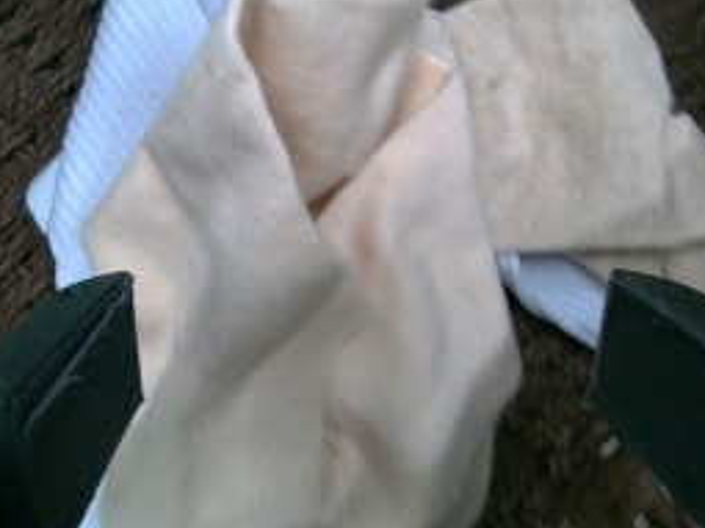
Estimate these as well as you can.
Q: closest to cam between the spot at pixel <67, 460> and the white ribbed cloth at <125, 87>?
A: The spot at pixel <67, 460>
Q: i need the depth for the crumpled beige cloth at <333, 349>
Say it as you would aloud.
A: Fifteen centimetres
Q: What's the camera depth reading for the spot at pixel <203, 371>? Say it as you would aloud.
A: Fourteen centimetres
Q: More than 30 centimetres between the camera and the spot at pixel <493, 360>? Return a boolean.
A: False
